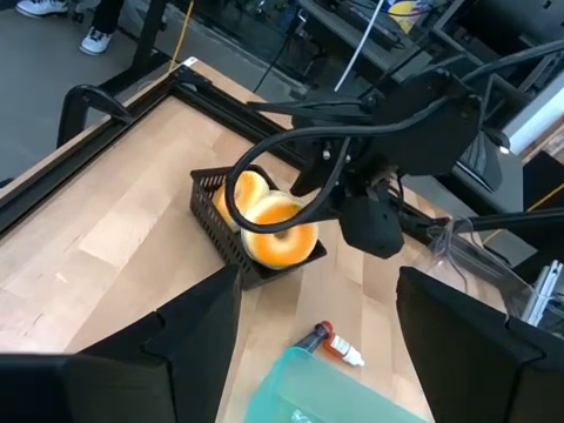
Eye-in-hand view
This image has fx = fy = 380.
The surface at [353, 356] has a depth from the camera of 43.5 cm.
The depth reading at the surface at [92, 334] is 31.6 cm.
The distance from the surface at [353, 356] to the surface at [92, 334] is 27.6 cm.
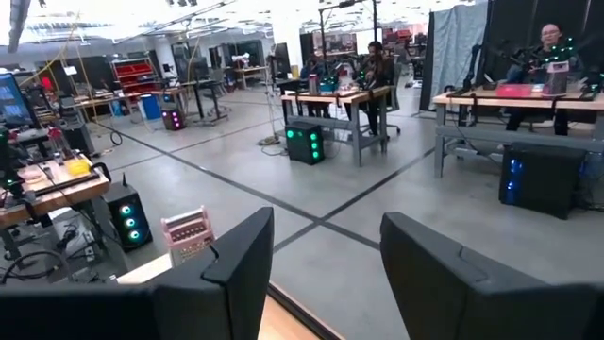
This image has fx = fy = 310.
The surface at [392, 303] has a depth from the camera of 180.0 cm.
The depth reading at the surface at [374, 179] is 331.4 cm.
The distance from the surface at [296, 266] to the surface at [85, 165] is 157.6 cm.
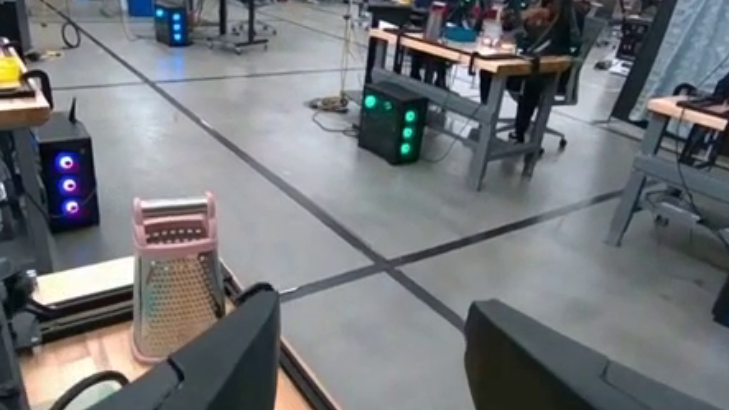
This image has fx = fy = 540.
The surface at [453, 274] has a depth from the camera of 269.8 cm.
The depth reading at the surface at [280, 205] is 311.1 cm.
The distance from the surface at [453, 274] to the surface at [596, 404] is 268.4 cm.
